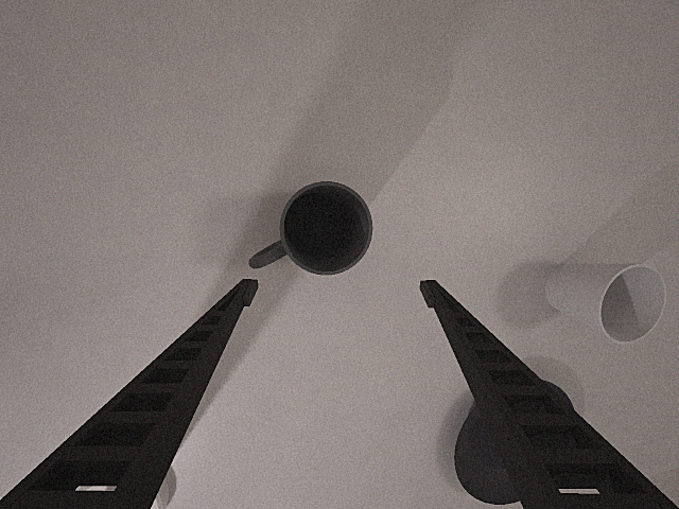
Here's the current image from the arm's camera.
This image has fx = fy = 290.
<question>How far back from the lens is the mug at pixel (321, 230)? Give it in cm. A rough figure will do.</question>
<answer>approximately 31cm</answer>
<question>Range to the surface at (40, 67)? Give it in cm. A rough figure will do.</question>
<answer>approximately 25cm</answer>
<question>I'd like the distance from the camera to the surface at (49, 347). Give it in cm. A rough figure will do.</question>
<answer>approximately 29cm</answer>
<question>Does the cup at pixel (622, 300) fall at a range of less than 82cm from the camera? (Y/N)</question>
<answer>Y</answer>
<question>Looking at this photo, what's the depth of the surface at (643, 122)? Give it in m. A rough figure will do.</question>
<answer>approximately 0.37m</answer>
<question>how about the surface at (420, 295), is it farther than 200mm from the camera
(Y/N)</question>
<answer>Y</answer>
